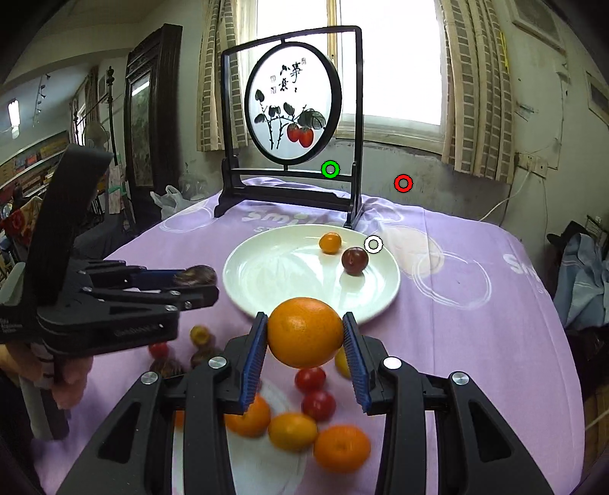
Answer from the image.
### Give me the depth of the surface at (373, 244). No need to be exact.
388 mm.

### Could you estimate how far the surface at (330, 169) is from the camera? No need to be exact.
1110 mm.

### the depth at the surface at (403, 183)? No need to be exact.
998 mm.

